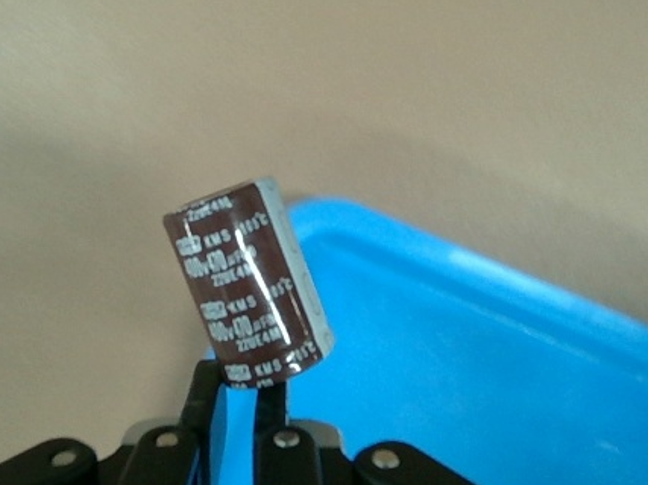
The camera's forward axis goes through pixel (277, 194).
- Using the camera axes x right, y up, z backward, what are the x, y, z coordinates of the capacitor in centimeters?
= (-0.7, -1.9, -12.9)
